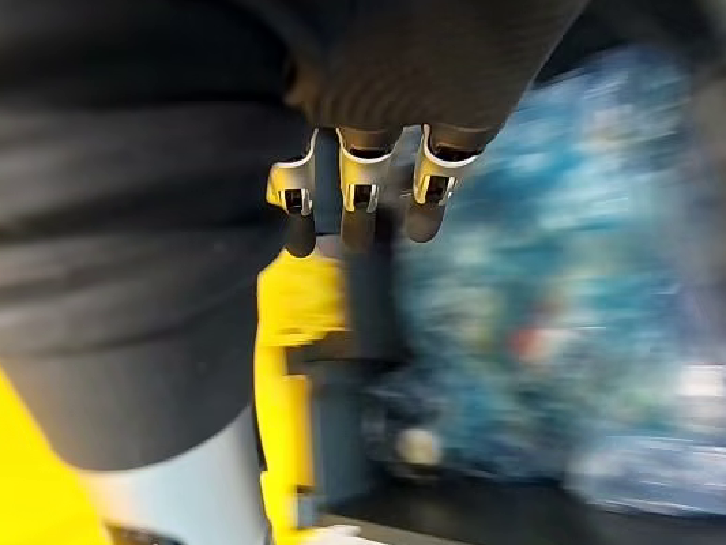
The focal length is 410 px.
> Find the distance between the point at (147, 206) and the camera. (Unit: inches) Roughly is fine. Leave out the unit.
2
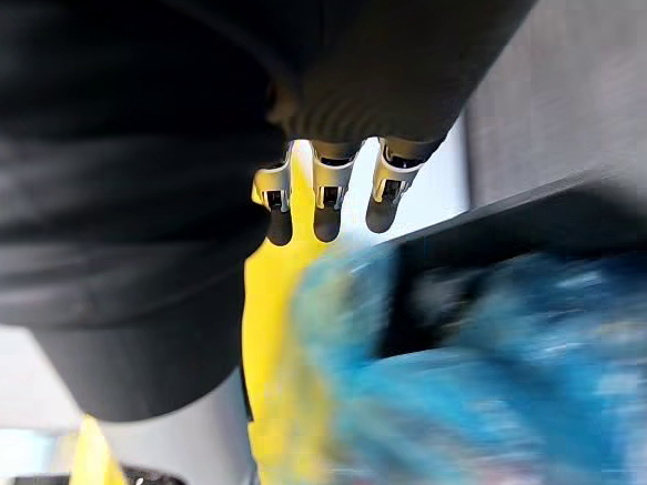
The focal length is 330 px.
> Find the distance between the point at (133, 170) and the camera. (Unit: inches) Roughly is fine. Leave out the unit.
2
